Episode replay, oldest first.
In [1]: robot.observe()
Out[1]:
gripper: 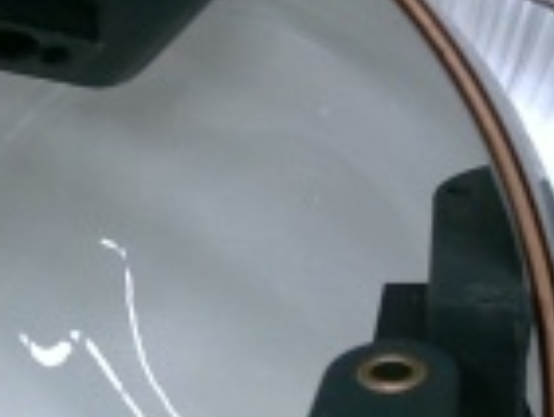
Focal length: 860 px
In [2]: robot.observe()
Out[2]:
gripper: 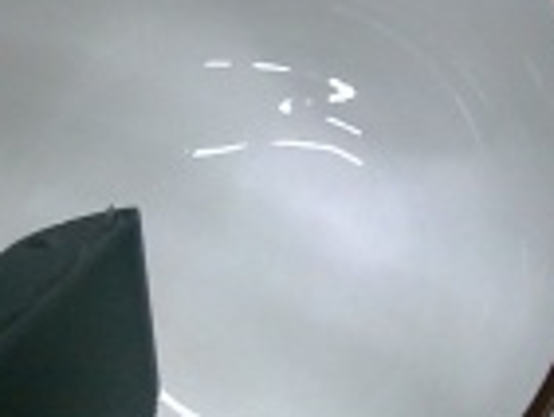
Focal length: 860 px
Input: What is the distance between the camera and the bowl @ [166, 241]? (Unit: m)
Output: 0.190 m
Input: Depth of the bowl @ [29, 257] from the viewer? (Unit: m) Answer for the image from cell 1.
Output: 0.150 m
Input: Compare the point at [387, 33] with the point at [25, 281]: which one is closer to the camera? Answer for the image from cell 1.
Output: The point at [387, 33]
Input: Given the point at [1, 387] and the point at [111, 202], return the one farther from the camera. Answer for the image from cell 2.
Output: The point at [111, 202]
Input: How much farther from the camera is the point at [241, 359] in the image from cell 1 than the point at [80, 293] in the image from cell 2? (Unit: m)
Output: 0.064 m
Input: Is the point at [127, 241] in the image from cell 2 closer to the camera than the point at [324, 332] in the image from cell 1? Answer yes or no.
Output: Yes
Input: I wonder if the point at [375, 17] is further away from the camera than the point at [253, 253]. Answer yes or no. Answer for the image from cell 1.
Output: No
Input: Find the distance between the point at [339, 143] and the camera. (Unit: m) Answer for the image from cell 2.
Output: 0.187 m
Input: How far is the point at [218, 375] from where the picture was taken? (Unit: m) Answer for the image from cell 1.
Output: 0.145 m
